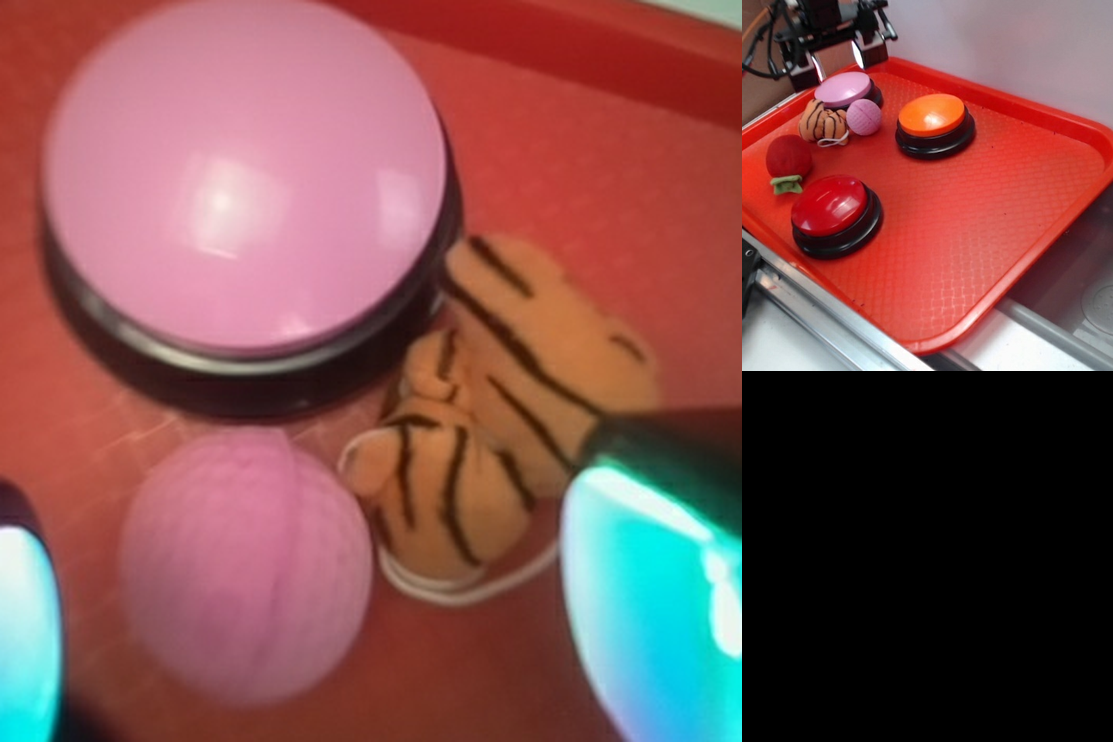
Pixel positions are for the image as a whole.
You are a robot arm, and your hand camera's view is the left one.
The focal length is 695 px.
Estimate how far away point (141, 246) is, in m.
0.113
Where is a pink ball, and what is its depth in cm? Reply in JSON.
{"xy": [246, 562], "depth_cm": 9.9}
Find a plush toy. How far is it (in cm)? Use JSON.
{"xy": [512, 392], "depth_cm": 10.8}
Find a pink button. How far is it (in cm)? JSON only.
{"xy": [244, 170], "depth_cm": 11.7}
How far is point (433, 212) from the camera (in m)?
0.120
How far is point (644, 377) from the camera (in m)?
0.108
